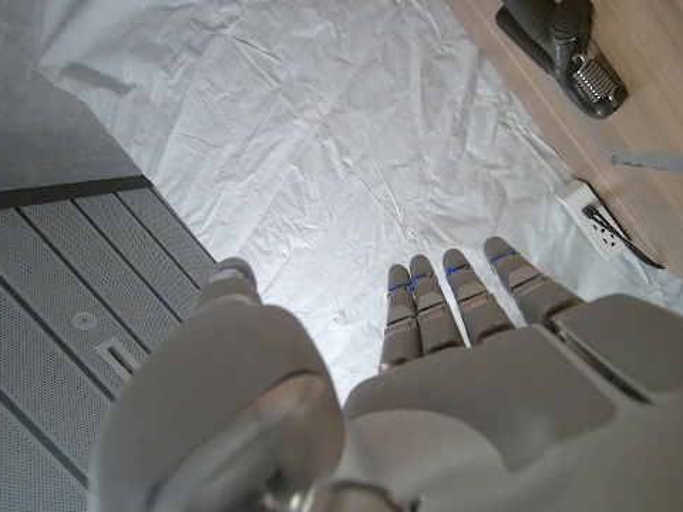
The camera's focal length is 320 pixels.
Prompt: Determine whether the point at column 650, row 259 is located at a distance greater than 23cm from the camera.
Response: yes

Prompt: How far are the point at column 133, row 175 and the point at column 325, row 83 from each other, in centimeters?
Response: About 168.2cm apart.

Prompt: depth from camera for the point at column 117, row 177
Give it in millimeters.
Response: It's roughly 1876mm from the lens.

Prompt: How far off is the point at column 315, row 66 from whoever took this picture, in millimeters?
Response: It's about 725mm away.

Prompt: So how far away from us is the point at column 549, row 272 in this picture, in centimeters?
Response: Its depth is about 63.9cm.

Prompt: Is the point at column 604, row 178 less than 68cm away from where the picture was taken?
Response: yes

